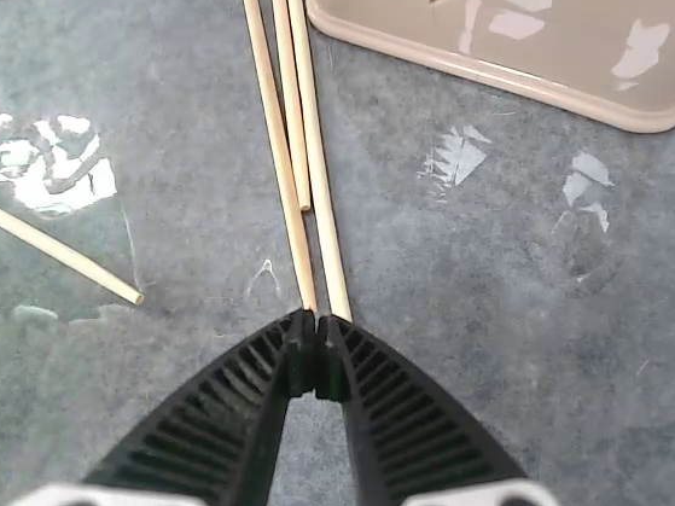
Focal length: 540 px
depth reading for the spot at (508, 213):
7.0 inches.
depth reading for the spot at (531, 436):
6.1 inches.
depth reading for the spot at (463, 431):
3.6 inches.
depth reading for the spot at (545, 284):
6.6 inches.
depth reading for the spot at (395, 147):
7.6 inches.
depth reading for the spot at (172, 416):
3.7 inches.
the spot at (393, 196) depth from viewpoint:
7.4 inches.
